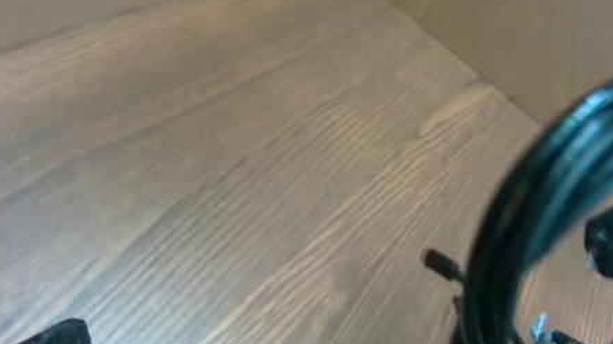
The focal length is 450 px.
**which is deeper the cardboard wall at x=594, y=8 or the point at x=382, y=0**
The point at x=382, y=0

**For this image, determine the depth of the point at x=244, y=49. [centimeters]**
63.3 cm

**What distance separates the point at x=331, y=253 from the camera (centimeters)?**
48.7 cm

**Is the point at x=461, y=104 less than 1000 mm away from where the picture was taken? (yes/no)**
Yes

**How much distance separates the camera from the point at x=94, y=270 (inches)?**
15.4 in

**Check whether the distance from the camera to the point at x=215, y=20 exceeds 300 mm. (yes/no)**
Yes

